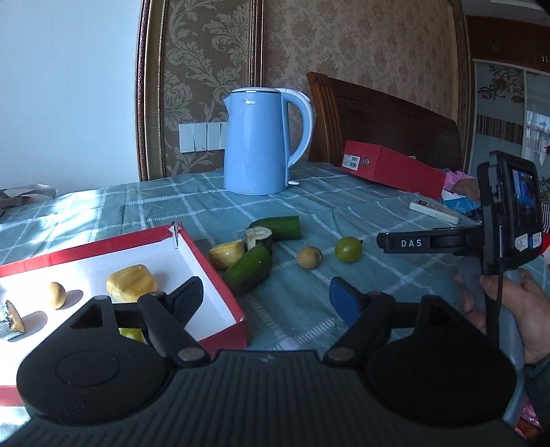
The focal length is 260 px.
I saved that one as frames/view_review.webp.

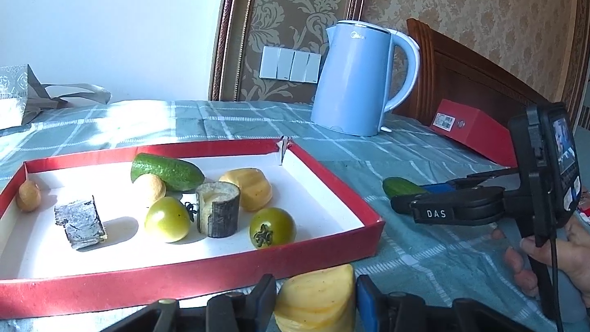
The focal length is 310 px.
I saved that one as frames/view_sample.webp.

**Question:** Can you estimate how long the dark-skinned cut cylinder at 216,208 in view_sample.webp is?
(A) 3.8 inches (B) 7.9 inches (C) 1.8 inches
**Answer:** C

